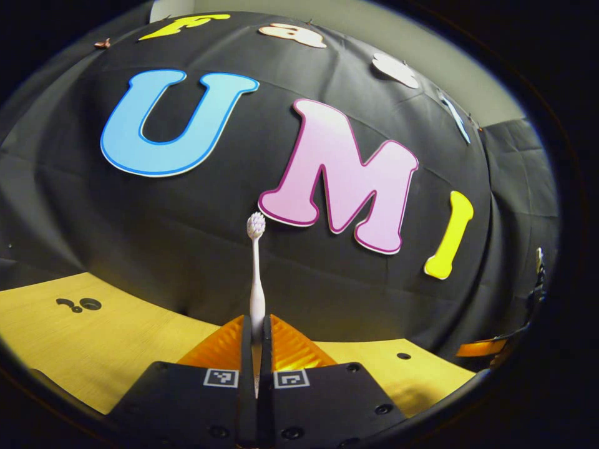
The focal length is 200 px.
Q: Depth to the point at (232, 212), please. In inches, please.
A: about 14 inches
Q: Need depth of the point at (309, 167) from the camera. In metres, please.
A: about 0.37 metres
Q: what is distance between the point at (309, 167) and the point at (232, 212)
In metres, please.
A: about 0.17 metres
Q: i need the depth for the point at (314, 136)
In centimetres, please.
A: about 36 centimetres
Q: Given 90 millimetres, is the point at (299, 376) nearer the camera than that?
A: yes
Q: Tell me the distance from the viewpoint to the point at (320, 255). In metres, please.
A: about 0.40 metres
